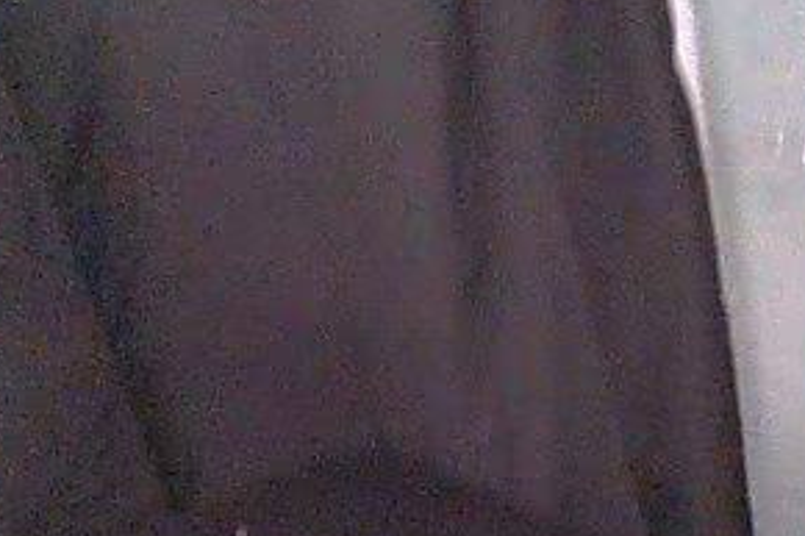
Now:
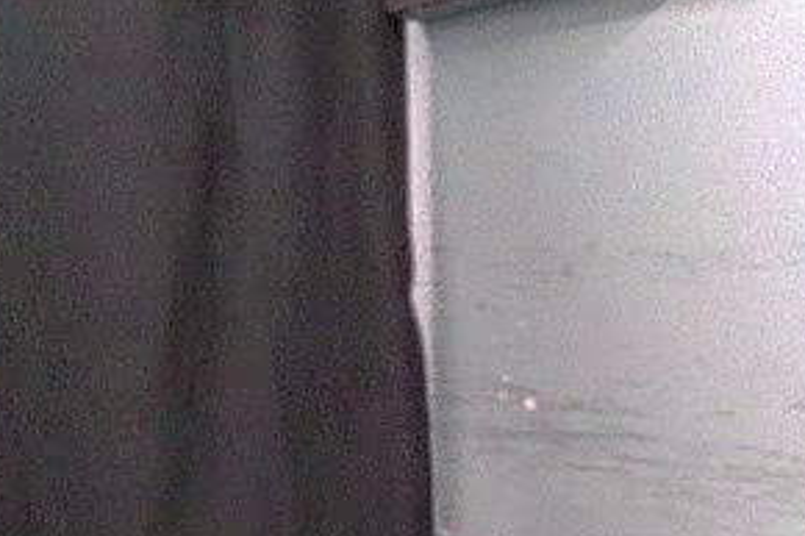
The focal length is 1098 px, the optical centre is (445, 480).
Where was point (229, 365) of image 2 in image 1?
[506, 159]
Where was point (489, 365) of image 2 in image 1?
[764, 115]
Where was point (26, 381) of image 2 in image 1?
[329, 208]
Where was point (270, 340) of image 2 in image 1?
[542, 127]
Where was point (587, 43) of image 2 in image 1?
out of view
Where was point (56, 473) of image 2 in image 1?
[368, 286]
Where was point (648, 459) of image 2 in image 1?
out of view
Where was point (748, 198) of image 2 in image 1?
out of view
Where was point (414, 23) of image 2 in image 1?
out of view
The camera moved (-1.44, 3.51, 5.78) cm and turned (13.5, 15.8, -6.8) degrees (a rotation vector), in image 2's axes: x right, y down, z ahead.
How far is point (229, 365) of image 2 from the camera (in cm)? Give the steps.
In image 1: (506, 159)
Lens distortion: small
Without the rotation = (506, 159) rotated by (-13.5, -15.8, 6.8) degrees = (224, 415)
Shift in y = 415 − 365 = 50 px
Pixels from centre = 415 − 480 = -65 px
Depth = (focal length × move down − pixels from centre × move ahead) ÷ shift = (1098 × 3.51 − (-65) × 5.78) ÷ 50 = (3853.98 − (-375.7)) ÷ 50 = 4229.68 ÷ 50 = 84.6 cm
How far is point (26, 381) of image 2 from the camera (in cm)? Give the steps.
In image 1: (329, 208)
Lens distortion: small
Without the rotation = (329, 208) rotated by (-13.5, -15.8, 6.8) degrees = (34, 433)
Shift in y = 433 − 381 = 52 px
Pixels from centre = 433 − 480 = -47 px
Depth = (focal length × move down − pixels from centre × move ahead) ÷ shift = (1098 × 3.51 − (-47) × 5.78) ÷ 52 = (3853.98 − (-271.66)) ÷ 52 = 4125.64 ÷ 52 = 79.3 cm
